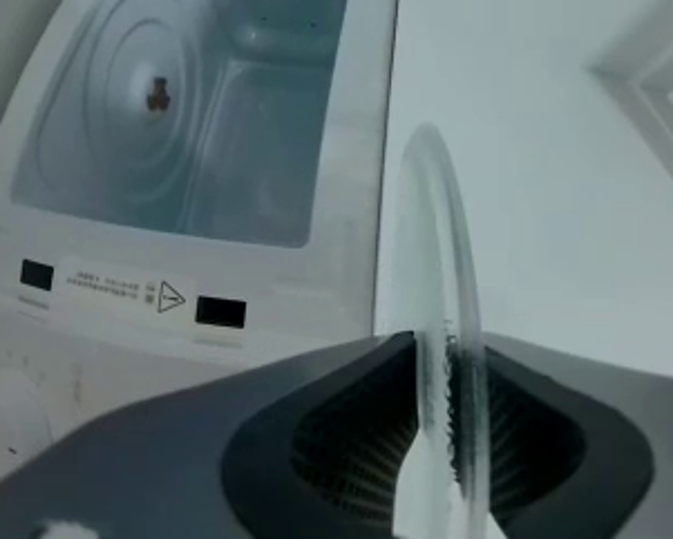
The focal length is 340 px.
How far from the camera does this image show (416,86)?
54.0 centimetres

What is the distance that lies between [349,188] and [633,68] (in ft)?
3.015

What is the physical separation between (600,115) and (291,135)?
2.272 ft

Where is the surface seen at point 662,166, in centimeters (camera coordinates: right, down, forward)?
(79.2, -21.0, 55.3)

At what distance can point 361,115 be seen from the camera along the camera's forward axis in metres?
0.159

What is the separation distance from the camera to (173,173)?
36.8cm

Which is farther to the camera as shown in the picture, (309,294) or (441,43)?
(441,43)

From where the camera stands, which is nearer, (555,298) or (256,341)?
(256,341)

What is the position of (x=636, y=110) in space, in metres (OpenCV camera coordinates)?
(0.750, -0.371, 0.567)

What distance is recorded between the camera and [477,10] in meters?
0.478

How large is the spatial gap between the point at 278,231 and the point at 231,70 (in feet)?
0.776

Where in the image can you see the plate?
(450, 258)

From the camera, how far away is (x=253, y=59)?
41.8 centimetres

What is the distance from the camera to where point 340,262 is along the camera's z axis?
0.155m

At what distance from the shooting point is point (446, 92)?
0.541 m

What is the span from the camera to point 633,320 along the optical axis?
0.511 meters

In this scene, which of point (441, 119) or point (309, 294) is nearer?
point (309, 294)

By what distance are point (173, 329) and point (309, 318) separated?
0.062 meters
